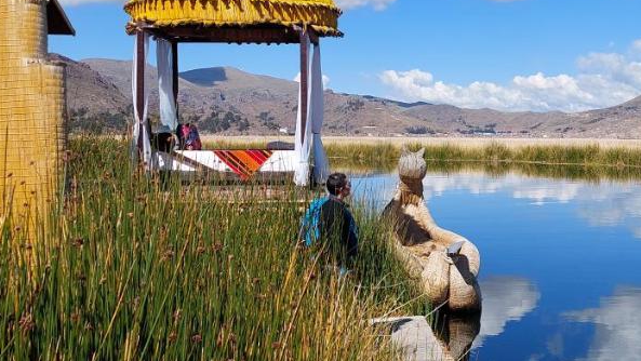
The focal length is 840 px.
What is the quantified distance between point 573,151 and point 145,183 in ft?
99.7

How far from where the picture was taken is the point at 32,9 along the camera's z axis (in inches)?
138

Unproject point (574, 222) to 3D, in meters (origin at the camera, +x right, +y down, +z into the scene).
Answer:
(4.50, 0.75, 14.54)

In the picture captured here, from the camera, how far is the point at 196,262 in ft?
10.7

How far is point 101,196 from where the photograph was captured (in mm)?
3790

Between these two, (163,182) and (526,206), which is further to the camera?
(526,206)

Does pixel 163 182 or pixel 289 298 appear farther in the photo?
pixel 163 182

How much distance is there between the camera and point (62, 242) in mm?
2582

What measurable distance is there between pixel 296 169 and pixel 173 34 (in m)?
3.62

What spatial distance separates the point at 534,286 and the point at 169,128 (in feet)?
18.8

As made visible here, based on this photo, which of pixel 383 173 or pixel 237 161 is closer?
pixel 237 161

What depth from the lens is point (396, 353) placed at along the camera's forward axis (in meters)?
4.18

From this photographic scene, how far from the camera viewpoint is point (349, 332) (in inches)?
138

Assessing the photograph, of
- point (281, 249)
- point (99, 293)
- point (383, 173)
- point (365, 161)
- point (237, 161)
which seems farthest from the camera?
point (365, 161)

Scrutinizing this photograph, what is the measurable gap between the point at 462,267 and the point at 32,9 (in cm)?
508

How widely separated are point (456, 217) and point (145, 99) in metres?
6.61

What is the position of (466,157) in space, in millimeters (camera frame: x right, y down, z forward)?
(6398, -1009, 36215)

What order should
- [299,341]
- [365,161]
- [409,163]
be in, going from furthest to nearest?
[365,161]
[409,163]
[299,341]

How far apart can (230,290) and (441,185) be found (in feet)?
65.1

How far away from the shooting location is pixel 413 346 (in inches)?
190

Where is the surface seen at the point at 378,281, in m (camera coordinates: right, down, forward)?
(0.48, 0.82, 6.89)

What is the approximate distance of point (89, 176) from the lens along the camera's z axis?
5.02 m

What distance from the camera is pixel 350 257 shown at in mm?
5793
